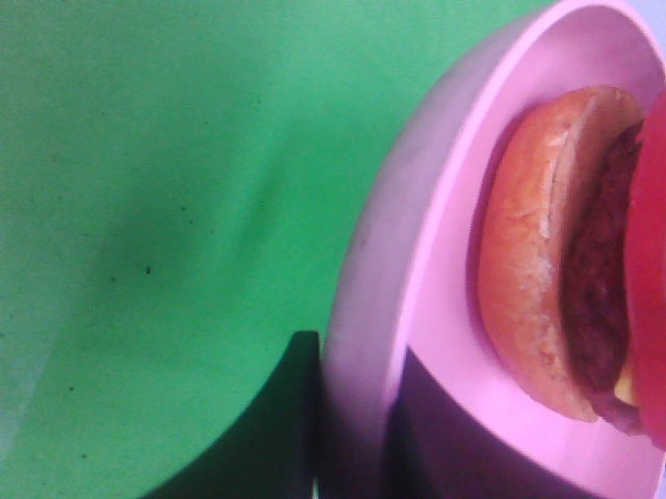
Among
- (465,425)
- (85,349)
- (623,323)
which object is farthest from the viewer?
(85,349)

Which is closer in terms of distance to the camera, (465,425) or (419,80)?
(465,425)

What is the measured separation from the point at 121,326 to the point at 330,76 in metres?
0.16

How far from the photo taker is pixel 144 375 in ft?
0.77

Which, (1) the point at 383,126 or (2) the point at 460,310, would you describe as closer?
(2) the point at 460,310

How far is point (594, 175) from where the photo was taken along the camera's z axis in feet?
0.45

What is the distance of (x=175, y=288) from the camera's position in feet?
0.78

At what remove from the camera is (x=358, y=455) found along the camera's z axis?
0.09 metres

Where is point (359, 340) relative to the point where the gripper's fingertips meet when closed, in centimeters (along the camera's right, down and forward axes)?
(0.4, -1.3, -3.2)

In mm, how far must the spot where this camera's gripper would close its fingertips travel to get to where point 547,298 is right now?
58

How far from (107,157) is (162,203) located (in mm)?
29

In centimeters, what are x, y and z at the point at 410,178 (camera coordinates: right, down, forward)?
(1.4, -0.9, 9.3)

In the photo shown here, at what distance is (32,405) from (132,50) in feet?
0.49

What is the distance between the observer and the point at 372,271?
90 mm

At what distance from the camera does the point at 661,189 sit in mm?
109

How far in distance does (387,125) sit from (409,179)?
0.22m

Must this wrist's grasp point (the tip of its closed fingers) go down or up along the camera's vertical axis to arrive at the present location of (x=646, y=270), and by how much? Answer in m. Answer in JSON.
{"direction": "up", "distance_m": 0.023}

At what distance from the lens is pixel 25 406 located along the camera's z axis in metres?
0.21

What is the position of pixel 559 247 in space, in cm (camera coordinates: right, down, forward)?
(5.8, 0.4, 13.4)

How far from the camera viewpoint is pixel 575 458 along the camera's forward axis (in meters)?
0.18

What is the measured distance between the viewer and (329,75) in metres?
0.28

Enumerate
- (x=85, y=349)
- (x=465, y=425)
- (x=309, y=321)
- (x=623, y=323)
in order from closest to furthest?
(x=465, y=425) → (x=623, y=323) → (x=85, y=349) → (x=309, y=321)

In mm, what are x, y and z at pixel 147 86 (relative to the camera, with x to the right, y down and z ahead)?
(-79, -61, 222)

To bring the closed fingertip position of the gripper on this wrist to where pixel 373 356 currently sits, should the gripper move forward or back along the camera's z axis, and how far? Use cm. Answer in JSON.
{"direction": "back", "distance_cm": 3.4}

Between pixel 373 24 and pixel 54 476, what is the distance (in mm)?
265

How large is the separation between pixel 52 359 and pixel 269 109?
0.476 feet

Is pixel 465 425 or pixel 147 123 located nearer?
pixel 465 425
